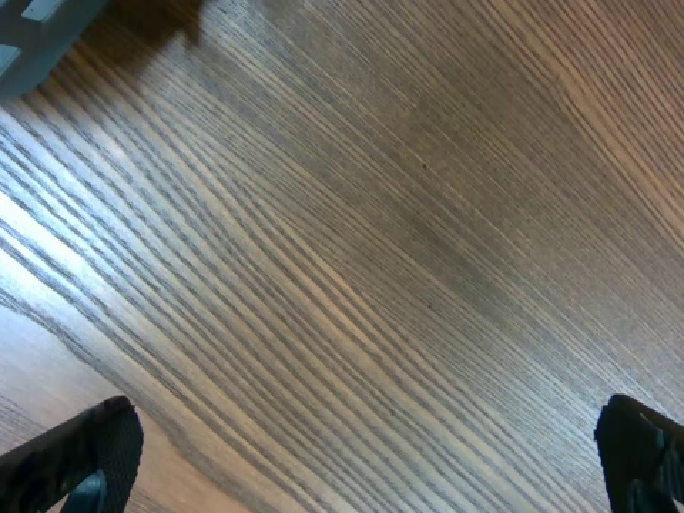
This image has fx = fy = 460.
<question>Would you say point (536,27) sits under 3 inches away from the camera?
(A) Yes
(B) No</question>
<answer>B</answer>
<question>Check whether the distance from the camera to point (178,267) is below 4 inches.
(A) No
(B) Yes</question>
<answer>A</answer>
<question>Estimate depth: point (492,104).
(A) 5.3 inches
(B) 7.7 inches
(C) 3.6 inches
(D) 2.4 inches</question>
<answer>B</answer>
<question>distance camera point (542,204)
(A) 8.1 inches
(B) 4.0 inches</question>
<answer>A</answer>
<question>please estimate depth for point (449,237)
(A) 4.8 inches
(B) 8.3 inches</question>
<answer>B</answer>
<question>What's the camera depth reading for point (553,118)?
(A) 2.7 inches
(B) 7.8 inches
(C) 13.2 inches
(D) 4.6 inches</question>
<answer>B</answer>
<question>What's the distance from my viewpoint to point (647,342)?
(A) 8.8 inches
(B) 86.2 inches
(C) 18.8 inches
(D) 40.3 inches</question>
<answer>A</answer>
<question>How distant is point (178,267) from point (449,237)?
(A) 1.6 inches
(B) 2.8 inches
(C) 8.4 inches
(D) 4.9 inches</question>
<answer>D</answer>
